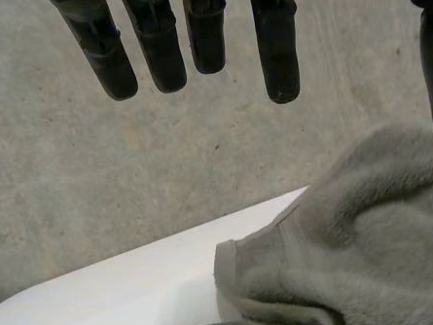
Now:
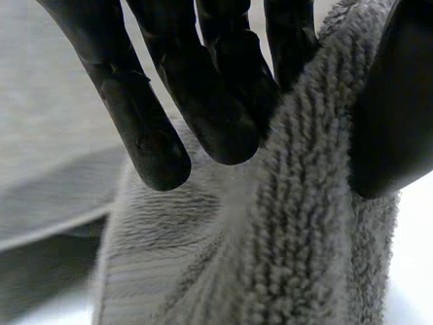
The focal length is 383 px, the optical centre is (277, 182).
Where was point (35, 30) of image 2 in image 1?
[309, 2]
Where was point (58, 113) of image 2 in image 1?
[311, 88]
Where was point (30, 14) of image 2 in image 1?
out of view
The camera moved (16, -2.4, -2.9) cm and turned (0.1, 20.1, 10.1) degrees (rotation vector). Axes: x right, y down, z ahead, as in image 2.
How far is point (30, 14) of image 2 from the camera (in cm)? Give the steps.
Same point in image 1: out of view, so can't triangulate
Estimated depth ≈ 53.5 cm
